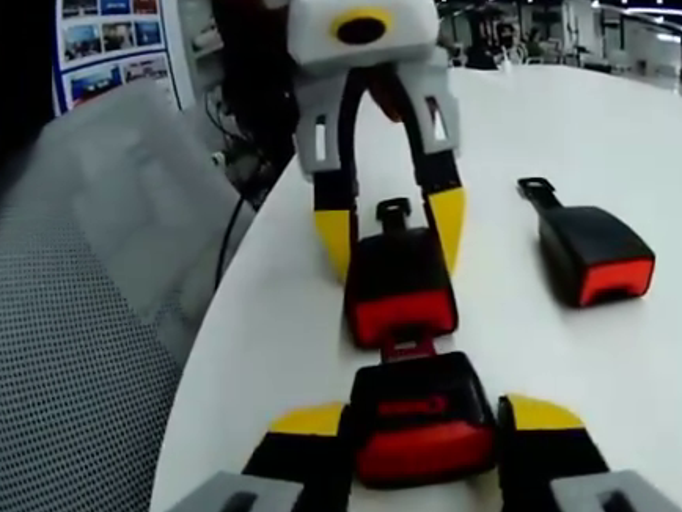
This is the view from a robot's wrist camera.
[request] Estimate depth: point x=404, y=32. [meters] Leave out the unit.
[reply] 0.10
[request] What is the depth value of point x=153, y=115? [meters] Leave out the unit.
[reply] 0.25
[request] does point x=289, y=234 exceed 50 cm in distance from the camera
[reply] no
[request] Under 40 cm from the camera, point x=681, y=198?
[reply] yes
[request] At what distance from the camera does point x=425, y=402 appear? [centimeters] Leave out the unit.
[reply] 10
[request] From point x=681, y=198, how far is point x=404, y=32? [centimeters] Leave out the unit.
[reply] 29
